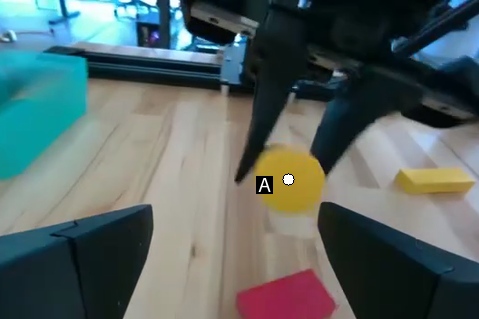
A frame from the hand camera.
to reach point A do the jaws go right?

Yes

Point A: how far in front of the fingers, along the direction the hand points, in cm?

~2.5 cm

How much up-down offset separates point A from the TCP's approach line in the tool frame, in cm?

Up by 0.5 cm

